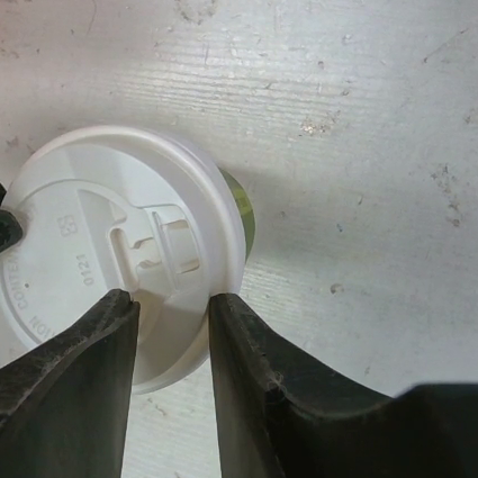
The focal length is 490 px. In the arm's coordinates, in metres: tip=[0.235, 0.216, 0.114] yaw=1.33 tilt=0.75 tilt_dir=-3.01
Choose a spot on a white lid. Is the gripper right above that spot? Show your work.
White lid: at (119, 200)
Going straight down, the gripper lands at: (170, 299)
Offset right in the picture ≈ -0.016 m
Offset up in the picture ≈ 0.030 m
Picture right, in the arm's axes = (cos(yaw), sin(yaw)) = (cos(1.33), sin(1.33)) = (0.238, 0.971)
Picture up, in the arm's axes = (-sin(yaw), cos(yaw)) = (-0.971, 0.238)
Move = offset right × picture right + offset up × picture up = -0.016 × (0.238, 0.971) + 0.030 × (-0.971, 0.238) = (-0.033, -0.008) m
Target = tip + move = (0.235, 0.216) + (-0.033, -0.008) = (0.202, 0.208) m
Length of the move = √((-0.033)² + (-0.008)²) = 0.034 m
Lined up (within 0.02 m)? 0.034 ≥ 0.02, so no
